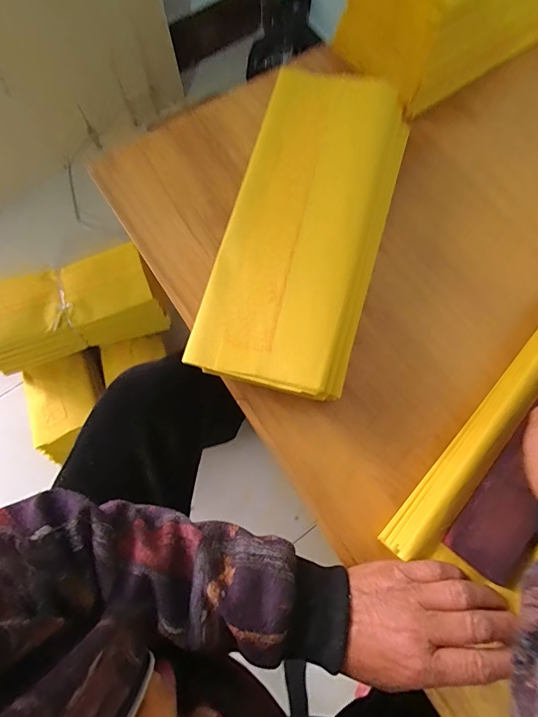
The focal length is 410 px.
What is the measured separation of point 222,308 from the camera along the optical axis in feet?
1.153

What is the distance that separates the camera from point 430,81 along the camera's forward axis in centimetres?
44.0

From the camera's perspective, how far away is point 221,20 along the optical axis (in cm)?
105.6

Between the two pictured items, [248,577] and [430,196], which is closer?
[248,577]

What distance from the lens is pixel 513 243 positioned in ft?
1.354

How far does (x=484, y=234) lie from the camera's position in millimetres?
417

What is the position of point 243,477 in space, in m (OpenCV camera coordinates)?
(-0.048, 0.228, 0.778)

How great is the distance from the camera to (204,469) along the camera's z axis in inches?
29.58

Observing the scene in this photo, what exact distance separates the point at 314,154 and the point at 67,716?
0.423 meters

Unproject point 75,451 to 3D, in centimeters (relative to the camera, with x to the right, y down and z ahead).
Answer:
(-20.6, 9.9, 43.4)

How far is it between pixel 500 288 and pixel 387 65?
0.903ft

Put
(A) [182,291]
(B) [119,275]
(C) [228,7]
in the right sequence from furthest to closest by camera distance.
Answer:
(C) [228,7]
(B) [119,275]
(A) [182,291]

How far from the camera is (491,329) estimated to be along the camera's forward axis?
15.50 inches

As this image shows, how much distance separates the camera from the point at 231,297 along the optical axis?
0.353 meters

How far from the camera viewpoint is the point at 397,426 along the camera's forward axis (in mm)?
377

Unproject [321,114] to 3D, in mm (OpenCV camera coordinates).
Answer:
(50, -234, 388)

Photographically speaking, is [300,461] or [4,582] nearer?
[4,582]

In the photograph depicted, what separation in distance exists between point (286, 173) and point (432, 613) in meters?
0.376

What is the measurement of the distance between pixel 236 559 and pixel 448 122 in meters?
0.503

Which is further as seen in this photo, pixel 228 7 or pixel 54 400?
pixel 228 7

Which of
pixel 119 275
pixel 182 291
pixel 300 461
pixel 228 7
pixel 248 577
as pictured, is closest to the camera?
pixel 248 577

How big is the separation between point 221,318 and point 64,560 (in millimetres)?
206

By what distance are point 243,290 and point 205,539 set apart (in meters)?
0.203
